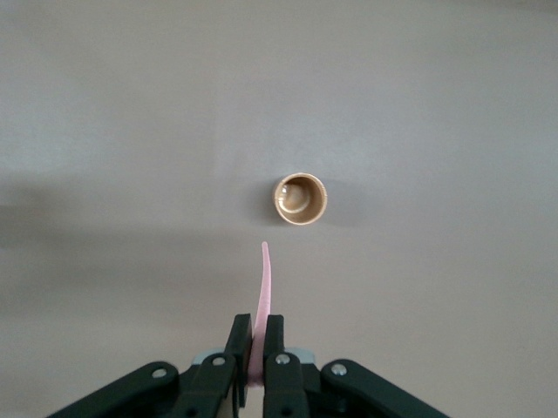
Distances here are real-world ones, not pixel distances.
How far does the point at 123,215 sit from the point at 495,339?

77.0 cm

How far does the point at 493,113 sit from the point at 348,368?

69.1 cm

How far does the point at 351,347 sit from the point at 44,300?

59.4 cm

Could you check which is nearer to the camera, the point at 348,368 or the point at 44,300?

the point at 348,368

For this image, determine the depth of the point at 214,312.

64.7 cm

